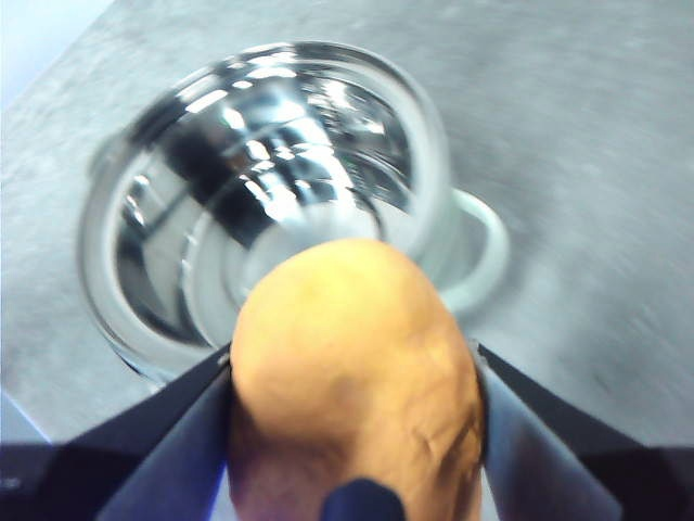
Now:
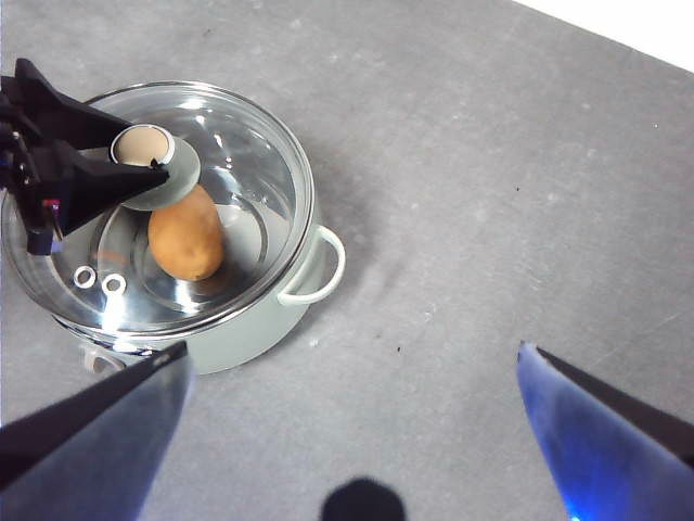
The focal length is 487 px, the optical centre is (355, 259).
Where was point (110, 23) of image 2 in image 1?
[204, 33]
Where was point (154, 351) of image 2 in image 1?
hidden
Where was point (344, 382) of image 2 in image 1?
hidden
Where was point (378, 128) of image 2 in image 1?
[522, 79]
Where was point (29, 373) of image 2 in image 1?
hidden
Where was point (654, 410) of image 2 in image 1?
on the gripper
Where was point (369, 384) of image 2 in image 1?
hidden
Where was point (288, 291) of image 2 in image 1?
hidden
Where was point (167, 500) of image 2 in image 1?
on the gripper
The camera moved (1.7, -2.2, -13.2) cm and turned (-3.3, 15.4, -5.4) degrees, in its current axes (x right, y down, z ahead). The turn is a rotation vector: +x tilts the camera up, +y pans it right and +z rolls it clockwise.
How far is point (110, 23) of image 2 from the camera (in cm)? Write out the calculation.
Match in image 1: (204, 33)
Lens distortion: small
Without the rotation = (204, 33) rotated by (3.3, -15.4, 5.4) degrees = (64, -57)
Parallax in y = -57 - 23 = -80 px
Pixels from centre = -57 - 259 = -316 px
Depth = (focal length * move down - pixels from centre * move ahead) / parallax = (487 * (-2.2) - (-316) * (-13.2)) / (-80) = (-1071.4 - 4171.2) / (-80) = -5242.6 / (-80) = 65.5 cm
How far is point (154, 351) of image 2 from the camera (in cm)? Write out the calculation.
Match in image 1: hidden, so can't triangulate
Estimated depth ~ 37.2 cm
